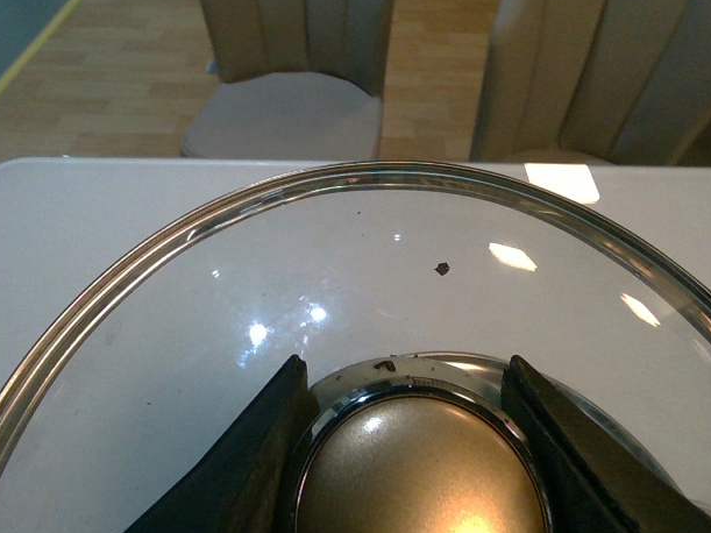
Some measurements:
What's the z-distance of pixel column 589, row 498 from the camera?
About 6.6 centimetres.

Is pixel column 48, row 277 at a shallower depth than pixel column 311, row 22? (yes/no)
Yes.

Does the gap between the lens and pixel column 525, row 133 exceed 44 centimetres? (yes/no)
Yes.

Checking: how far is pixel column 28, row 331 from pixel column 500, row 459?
About 51.4 centimetres.

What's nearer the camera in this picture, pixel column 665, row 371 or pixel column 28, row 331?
Pixel column 665, row 371.

